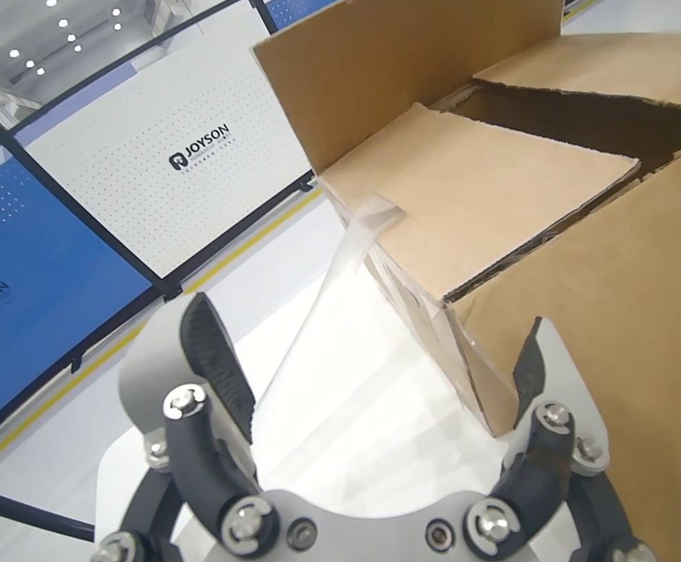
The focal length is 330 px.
Query: Depth to the spot at pixel (x=194, y=88), please. Roughly is fine.
Result: 6 feet
Query: I need the depth offset of the spot at pixel (x=72, y=449) relative to the spot at pixel (x=448, y=466), please. Roughly is fine.
Result: 4 feet
Query: Is the distance from the camera to the spot at pixel (x=629, y=560) greater than the distance to the spot at pixel (x=250, y=267)?
Result: No
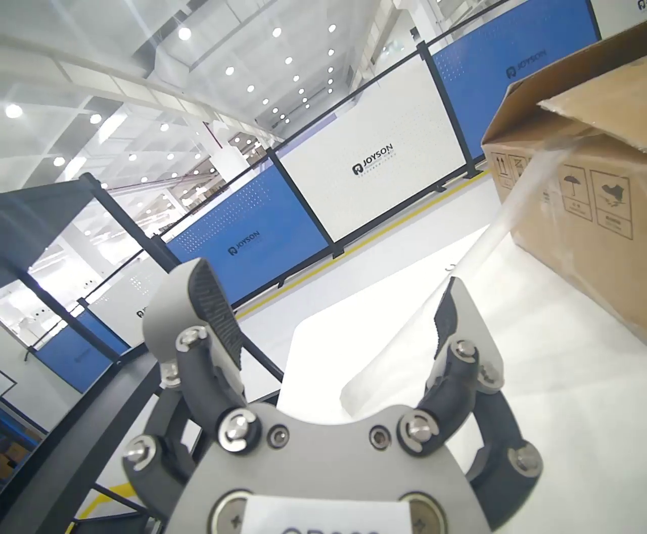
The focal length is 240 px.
Query: Is the distance from the camera to the spot at pixel (x=240, y=201) greater than the distance to the spot at pixel (x=485, y=313)?
Result: Yes
